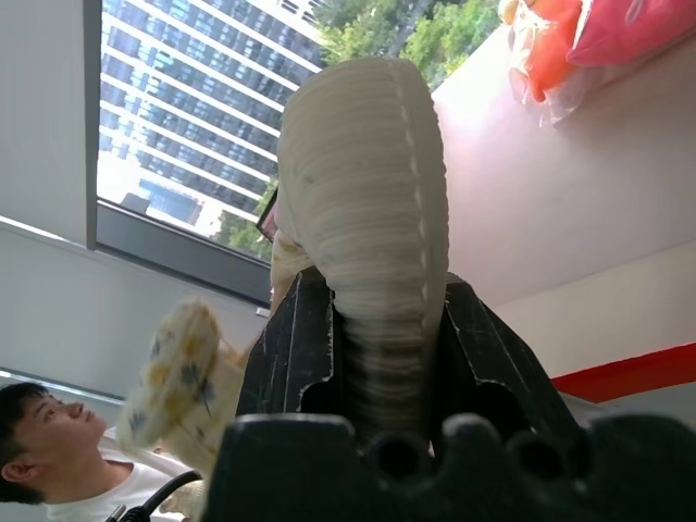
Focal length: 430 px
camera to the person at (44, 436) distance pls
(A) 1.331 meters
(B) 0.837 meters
(B)
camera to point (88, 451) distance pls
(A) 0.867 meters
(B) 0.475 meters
(A)
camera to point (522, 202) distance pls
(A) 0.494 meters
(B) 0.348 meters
(B)
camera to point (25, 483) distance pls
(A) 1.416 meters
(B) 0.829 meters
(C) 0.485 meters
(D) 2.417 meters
(B)
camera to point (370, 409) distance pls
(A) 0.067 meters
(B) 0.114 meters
(A)
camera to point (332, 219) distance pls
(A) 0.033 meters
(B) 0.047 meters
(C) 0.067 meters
(C)
